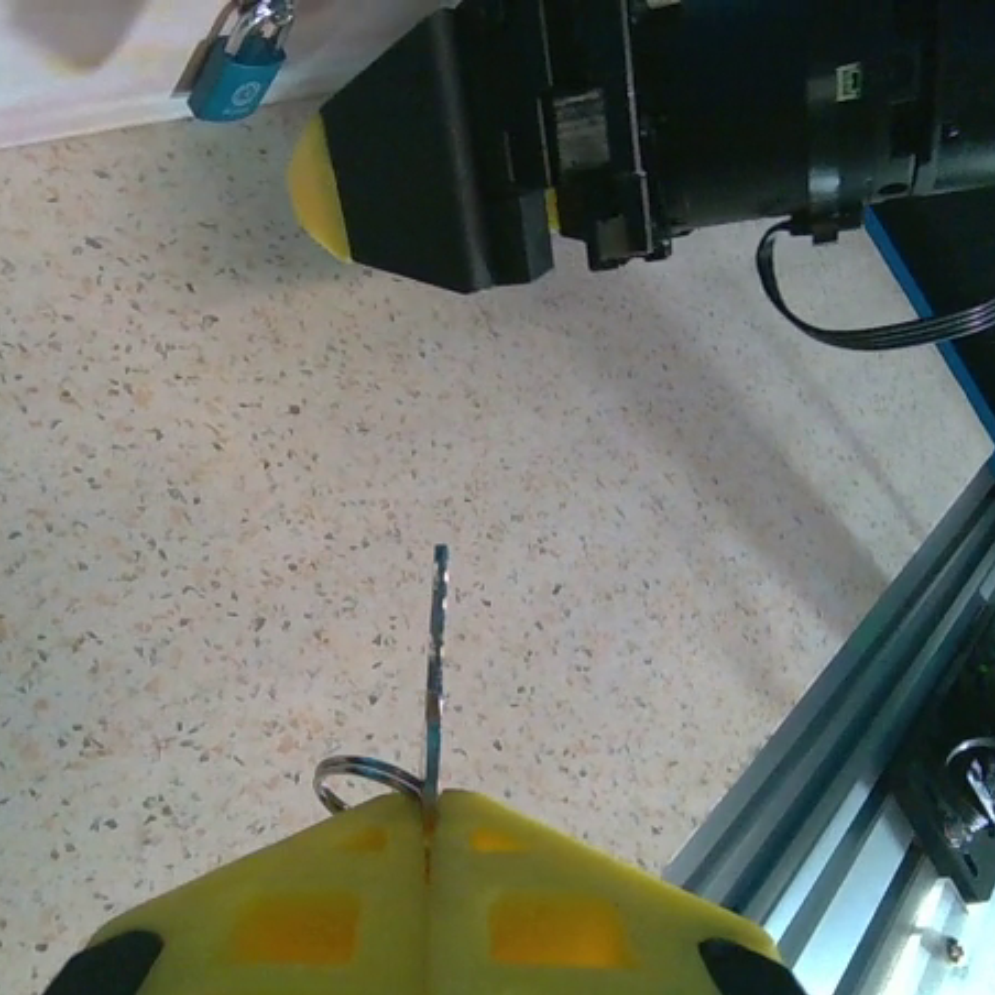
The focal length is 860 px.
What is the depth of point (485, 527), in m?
0.294
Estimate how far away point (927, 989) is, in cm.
33.9
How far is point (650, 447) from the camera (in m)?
0.367
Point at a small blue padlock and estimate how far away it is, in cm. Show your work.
Pixel: (243, 64)
Endpoints: (213, 44), (276, 75)
Span in the image = √((276 − 213)² + (75 − 44)²) = 70 px
Physical span ≈ 2.1 cm
Distance from the camera = focal length × physical span / span in the image = 860 × 2.1 / 70 = 25.8 cm
